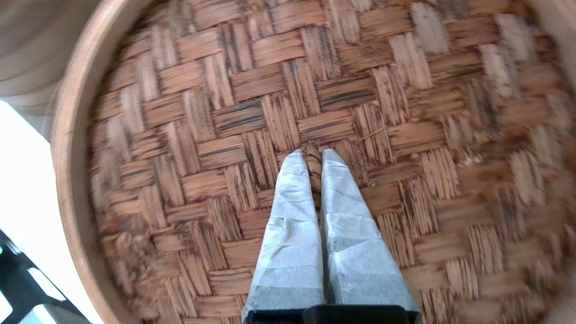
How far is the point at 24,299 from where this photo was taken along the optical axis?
1.317 ft
